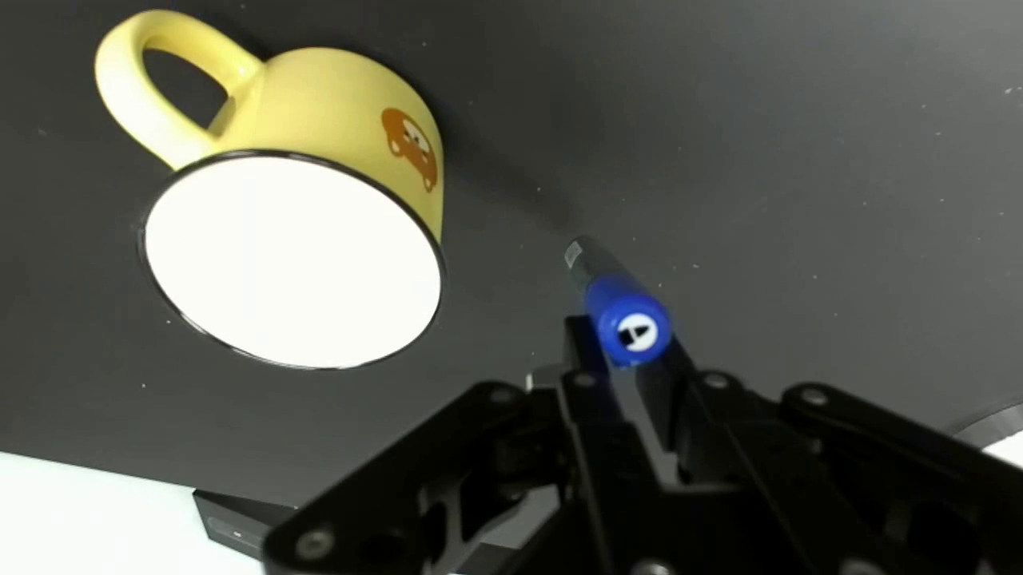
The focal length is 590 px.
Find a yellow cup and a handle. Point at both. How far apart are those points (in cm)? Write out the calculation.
Yellow cup: at (304, 194), depth ≈ 16.7 cm
Handle: at (165, 30), depth ≈ 18.5 cm
Gap in the image plane ≈ 7.4 cm
Depth gap = 18.5 − 16.7 = 1.8 cm
Total distance = √(gap in the image plane² + depth gap²) = √(7.4² + 1.8²) = 7.6 cm
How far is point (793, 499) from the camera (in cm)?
8.5
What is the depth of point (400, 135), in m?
0.199
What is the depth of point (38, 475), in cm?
63.7
